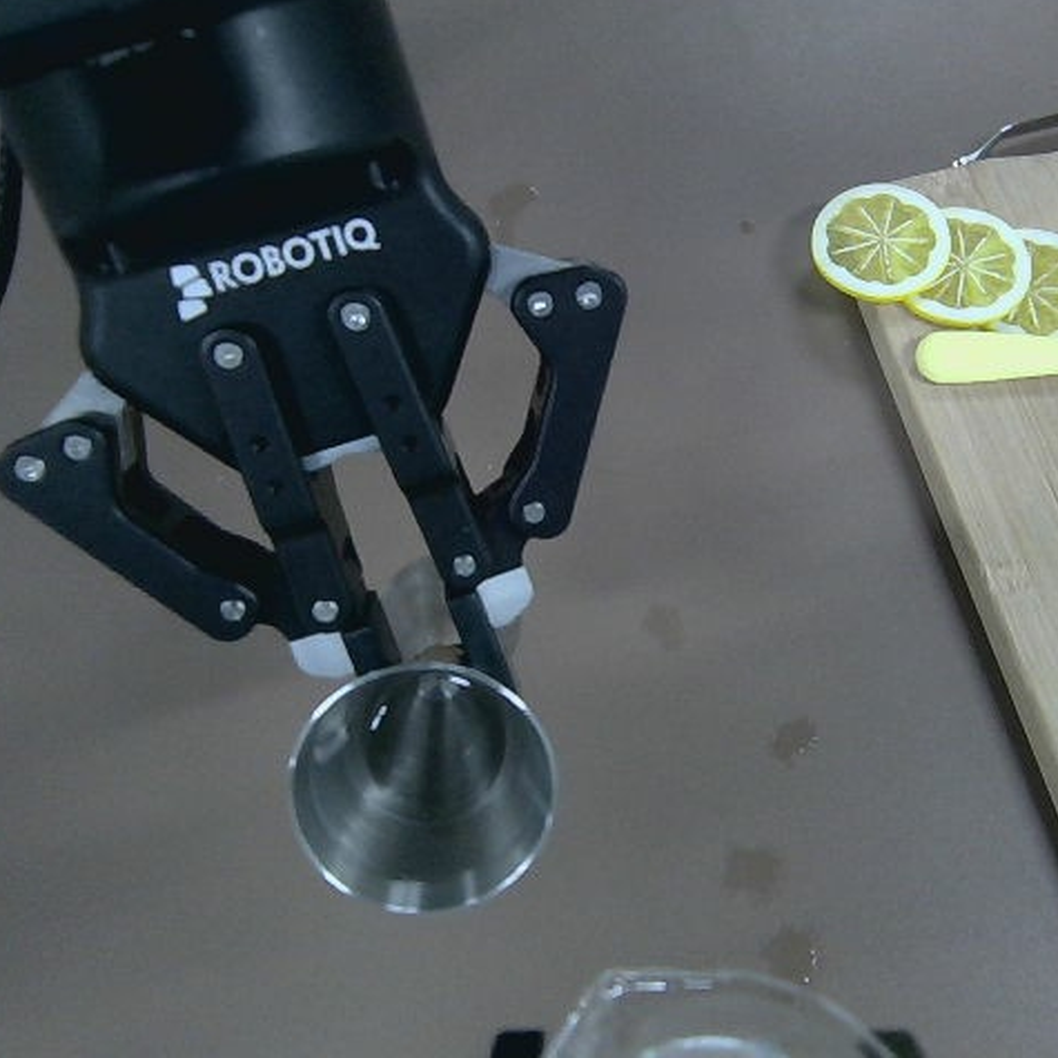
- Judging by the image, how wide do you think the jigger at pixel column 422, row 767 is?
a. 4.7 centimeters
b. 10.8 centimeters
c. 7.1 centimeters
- a
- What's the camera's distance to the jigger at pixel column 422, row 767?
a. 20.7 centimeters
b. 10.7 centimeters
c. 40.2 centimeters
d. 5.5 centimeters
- a
